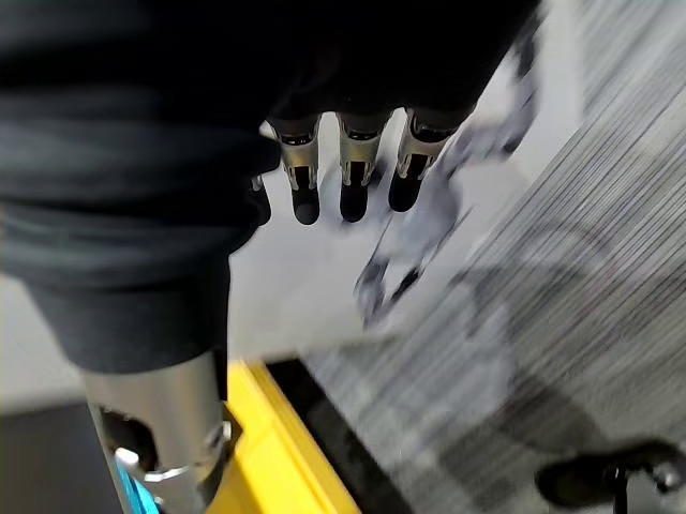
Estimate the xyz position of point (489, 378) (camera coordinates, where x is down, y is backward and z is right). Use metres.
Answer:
(0.178, -0.522, 0.258)

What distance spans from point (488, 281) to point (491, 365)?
137 millimetres

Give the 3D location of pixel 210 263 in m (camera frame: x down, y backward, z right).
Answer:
(-0.001, -0.055, -0.021)

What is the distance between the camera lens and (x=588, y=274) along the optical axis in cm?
44.7

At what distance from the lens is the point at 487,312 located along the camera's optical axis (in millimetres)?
523

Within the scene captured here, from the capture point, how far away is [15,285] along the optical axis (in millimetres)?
144

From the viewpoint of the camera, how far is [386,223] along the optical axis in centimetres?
30.3

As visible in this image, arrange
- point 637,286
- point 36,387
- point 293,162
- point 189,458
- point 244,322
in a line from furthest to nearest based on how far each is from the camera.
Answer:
1. point 637,286
2. point 244,322
3. point 36,387
4. point 293,162
5. point 189,458

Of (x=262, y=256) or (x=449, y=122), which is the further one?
(x=262, y=256)

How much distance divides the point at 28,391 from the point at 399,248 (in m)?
0.317

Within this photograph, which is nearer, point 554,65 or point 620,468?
point 554,65

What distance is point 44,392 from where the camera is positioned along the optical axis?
0.195 metres

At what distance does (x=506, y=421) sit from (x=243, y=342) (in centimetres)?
45.3

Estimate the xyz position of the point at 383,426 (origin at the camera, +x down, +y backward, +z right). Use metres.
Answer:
(0.311, -0.633, 0.103)

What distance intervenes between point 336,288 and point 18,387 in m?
0.238

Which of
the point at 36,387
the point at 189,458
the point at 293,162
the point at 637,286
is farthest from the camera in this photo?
the point at 637,286

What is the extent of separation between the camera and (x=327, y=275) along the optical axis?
0.298 m

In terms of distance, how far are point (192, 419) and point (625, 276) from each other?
55.3cm

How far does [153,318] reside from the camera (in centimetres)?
5.3

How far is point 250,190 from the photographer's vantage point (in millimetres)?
61

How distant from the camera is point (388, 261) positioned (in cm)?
35.9

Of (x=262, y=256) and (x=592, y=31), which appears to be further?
(x=592, y=31)

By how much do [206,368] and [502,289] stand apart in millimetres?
536
